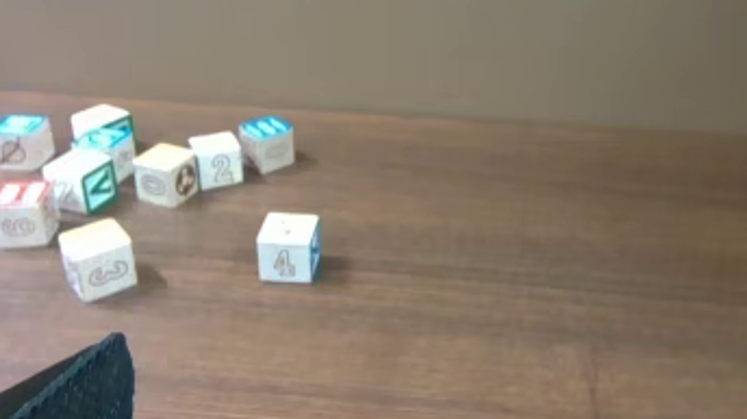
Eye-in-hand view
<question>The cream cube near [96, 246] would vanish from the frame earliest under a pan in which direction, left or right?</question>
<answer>right</answer>
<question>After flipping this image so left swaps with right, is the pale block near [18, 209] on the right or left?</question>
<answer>right</answer>
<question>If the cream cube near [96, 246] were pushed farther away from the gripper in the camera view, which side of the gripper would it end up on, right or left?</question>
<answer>left</answer>
